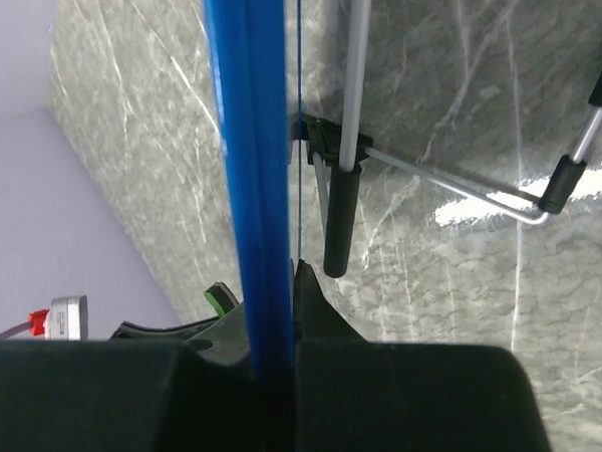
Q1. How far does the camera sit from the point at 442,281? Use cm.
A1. 26.2

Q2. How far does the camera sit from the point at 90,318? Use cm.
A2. 71.8

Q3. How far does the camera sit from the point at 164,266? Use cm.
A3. 68.1

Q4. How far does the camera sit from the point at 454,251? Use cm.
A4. 24.3

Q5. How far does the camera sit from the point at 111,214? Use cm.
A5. 76.2

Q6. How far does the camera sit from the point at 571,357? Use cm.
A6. 22.2

